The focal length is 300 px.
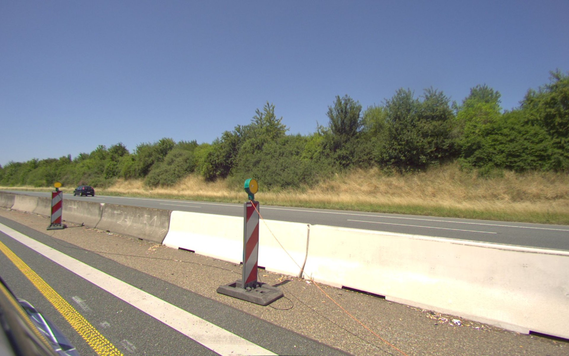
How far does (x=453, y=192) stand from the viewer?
72.0 ft

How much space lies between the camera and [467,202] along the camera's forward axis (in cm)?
2041

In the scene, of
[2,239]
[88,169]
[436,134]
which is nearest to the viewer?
[2,239]

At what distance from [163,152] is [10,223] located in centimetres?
4577

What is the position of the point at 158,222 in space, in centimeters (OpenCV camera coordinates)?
(-306, 112, 740)

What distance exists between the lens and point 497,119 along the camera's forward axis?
23.6 metres

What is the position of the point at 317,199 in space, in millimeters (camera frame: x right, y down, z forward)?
(3151, 1851, 24695)

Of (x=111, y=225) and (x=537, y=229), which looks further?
(x=537, y=229)

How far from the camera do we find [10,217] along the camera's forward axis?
12676 millimetres

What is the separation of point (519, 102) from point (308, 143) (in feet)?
70.3

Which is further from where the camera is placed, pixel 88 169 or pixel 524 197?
pixel 88 169

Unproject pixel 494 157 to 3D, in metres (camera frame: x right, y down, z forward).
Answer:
(16.51, -1.47, 22.82)

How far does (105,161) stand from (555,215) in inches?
3295

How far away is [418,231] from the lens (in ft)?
35.3

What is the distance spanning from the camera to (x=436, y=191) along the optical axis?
74.8 ft

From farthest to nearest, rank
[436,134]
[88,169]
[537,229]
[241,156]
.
[88,169] → [241,156] → [436,134] → [537,229]

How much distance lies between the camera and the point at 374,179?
27.7 m

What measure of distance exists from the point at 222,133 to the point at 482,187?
103ft

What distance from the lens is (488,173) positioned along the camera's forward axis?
2241 cm

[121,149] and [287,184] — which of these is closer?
[287,184]

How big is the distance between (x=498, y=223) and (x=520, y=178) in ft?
31.6

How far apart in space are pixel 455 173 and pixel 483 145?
297 centimetres

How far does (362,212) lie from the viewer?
69.8ft
